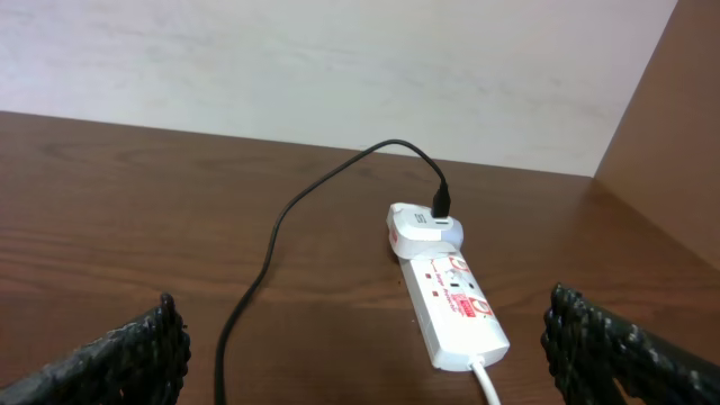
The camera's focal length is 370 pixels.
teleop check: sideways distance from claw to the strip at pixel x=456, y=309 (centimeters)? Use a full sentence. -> The lateral move that lines the hand up with the strip at pixel x=456, y=309 is 7.9 cm to the right.
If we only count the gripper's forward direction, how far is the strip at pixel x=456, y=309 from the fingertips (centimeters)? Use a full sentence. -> The along-axis distance from the fingertips to the strip at pixel x=456, y=309 works out to 16.0 cm.
